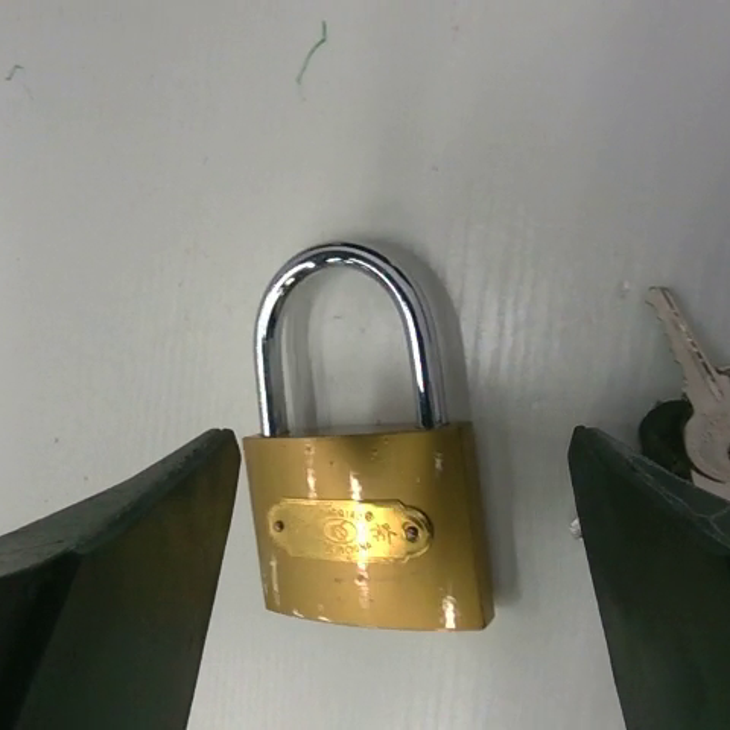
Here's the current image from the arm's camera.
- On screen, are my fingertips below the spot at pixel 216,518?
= no
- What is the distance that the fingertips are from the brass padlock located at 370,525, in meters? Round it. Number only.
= 0.03
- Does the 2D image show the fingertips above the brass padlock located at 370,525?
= yes
